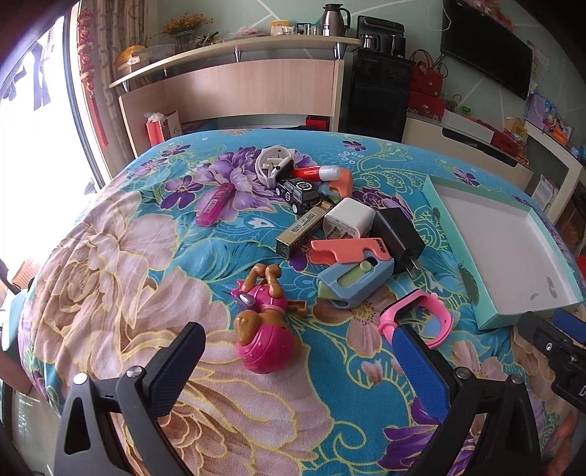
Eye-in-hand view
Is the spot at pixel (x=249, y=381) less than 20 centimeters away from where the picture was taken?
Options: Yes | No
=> Yes
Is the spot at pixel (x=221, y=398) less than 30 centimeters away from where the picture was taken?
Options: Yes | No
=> Yes
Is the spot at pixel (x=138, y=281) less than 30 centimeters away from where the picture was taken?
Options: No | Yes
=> Yes
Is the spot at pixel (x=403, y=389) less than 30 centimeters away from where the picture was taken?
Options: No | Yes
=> Yes
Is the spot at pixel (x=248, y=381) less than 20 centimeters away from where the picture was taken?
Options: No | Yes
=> Yes
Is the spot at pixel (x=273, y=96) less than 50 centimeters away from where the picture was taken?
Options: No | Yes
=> No
